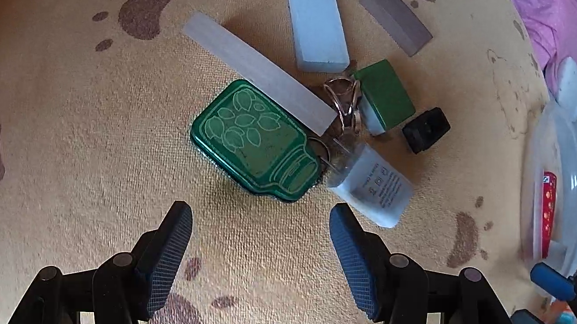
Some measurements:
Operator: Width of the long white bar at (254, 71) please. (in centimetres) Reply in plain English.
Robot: The width across the long white bar at (254, 71) works out to 1.4 cm.
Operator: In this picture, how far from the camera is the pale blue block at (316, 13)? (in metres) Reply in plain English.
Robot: In camera coordinates, the pale blue block at (316, 13) has a depth of 0.158 m.
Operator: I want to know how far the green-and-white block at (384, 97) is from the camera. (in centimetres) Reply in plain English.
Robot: Along the camera's viewing axis, the green-and-white block at (384, 97) is 14.7 cm out.
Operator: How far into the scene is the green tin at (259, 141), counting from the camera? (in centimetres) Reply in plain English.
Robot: In this image, the depth of the green tin at (259, 141) is roughly 13.1 cm.
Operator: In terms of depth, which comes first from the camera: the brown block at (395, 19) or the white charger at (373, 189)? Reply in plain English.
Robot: Of the brown block at (395, 19) and the white charger at (373, 189), the lower depth value goes to the white charger.
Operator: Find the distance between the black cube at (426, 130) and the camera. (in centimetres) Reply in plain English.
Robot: Looking through the camera, the black cube at (426, 130) is about 14.3 cm away.
